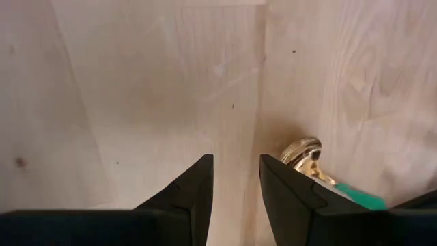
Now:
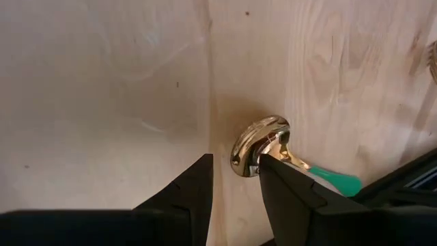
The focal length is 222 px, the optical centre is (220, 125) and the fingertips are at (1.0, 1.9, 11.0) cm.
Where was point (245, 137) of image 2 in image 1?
[285, 153]
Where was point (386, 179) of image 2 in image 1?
[412, 203]
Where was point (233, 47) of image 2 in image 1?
[280, 77]
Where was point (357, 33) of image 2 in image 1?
[388, 66]
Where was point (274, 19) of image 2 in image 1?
[315, 55]
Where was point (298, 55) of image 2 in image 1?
[333, 85]
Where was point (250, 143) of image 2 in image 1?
[289, 158]
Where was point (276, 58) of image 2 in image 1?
[314, 87]
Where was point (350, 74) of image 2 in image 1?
[380, 101]
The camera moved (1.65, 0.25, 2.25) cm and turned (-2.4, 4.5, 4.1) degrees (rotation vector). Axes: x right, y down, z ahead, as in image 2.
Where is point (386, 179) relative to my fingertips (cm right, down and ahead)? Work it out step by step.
Match in image 1: (412, 203)
Lens distortion: small
Corrected for the turn = (412, 203) rotated by (2.4, -4.5, -4.1) degrees = (386, 176)
Disparity in y = 176 - 179 = -3 px, too small to triangulate
Depth ≈ 25.0 cm
Right of the camera ≈ 19.0 cm
Down from the camera ≈ 6.2 cm
Offset = (right, down, depth) - fingertips = (19.0, 6.2, 25.0) - (1.0, 1.9, 11.0) = (18.0, 4.3, 14.0) cm
Between the fingers? no
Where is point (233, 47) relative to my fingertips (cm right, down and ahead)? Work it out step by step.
Match in image 1: (280, 77)
Lens distortion: small
Corrected for the turn = (280, 77) rotated by (2.4, -4.5, -4.1) degrees = (258, 65)
Disparity in x = 258 - 233 = 25 px
Pixels from centre = 258 - 220 = 38 px
Depth = (focal length * move right - pixels from centre * move ahead) / disparity = (222 * 1.65 - 38 * 2.25) / 25 = (366.3 - 85.5) / 25 = 280.8 / 25 = 11.2 cm
Right of the camera = (x - centre x) * depth / focal length = (233 - 220) * 11.2 / 222 = 0.7 cm
Down from the camera = (y - centre y) * depth / focal length = (47 - 125) * 11.2 / 222 = -3.9 cm
Offset = (right, down, depth) - fingertips = (0.7, -3.9, 11.2) - (1.0, 1.9, 11.0) = (-0.3, -5.8, 0.2) cm
Between the fingers? no
